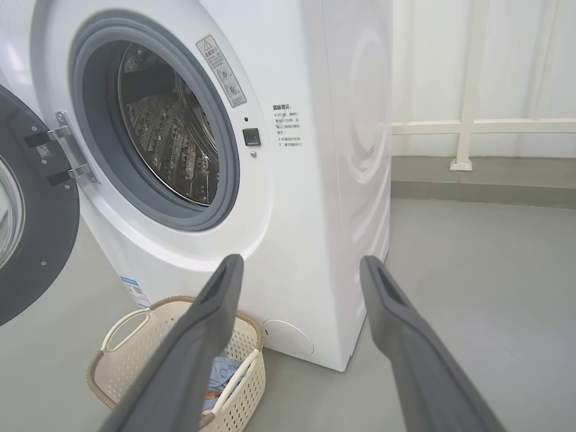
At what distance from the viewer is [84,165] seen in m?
0.576

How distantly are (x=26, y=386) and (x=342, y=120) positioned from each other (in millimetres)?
908

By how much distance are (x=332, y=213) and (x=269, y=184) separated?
9.4 centimetres

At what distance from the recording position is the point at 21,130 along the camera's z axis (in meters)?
0.497

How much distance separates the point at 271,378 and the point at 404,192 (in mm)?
838

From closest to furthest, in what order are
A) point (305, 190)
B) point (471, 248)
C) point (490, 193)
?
point (305, 190), point (471, 248), point (490, 193)

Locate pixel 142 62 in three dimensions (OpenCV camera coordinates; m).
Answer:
(-0.277, -0.291, 0.583)

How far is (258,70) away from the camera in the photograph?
0.322m

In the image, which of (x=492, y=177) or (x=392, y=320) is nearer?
(x=392, y=320)

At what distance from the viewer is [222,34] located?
1.086ft

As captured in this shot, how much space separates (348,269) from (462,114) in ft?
2.818

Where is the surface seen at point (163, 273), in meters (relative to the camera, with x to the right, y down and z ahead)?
(-0.270, 0.125, 0.635)

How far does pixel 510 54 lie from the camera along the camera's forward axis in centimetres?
93.8

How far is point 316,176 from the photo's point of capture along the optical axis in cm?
35.2

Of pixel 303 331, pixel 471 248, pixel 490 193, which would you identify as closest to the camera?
pixel 303 331

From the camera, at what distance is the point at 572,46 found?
85.4cm

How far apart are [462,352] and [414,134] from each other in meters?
0.853

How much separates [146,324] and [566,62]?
4.464 ft

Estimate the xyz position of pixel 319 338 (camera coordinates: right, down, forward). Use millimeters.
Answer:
(56, 215, 506)

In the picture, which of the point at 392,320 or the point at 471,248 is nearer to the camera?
the point at 392,320

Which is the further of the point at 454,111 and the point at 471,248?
the point at 454,111

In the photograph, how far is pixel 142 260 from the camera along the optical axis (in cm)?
64.5

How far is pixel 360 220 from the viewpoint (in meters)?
0.526
